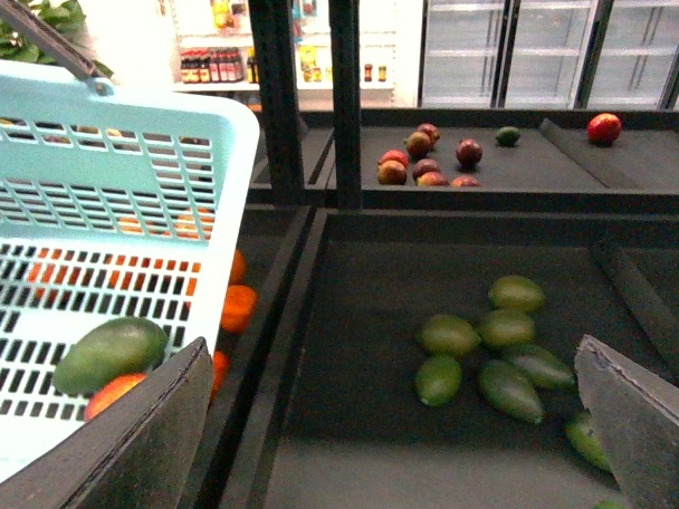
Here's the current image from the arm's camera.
Q1. Does aligning the hand with the basket at pixel <118, 184> involve moving right?
A1. No

Q2. What's the remaining forward stroke to the basket at pixel <118, 184>?
A2. Approx. 29.7 cm

